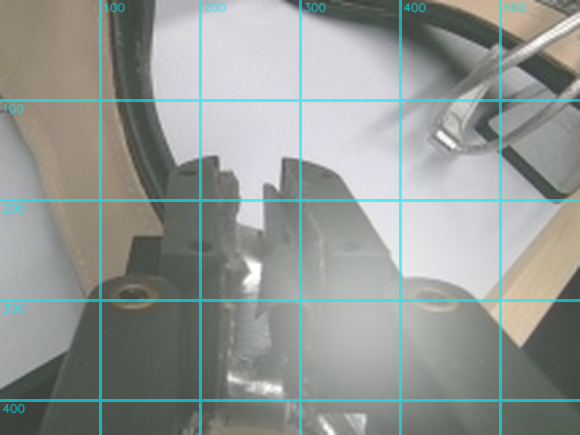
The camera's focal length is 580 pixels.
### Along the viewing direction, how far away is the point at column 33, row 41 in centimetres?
16cm

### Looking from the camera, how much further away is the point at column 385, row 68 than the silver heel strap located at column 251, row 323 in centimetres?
19cm

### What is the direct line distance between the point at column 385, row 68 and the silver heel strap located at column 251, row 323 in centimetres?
22cm

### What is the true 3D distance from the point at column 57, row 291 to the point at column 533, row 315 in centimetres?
18cm

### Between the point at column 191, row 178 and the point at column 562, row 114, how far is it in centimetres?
20cm

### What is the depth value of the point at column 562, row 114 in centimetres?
26cm

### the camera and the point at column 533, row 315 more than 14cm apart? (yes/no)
yes

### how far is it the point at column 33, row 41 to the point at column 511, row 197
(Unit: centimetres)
21cm

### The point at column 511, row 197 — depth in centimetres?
27cm

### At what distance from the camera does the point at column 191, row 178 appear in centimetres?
11cm

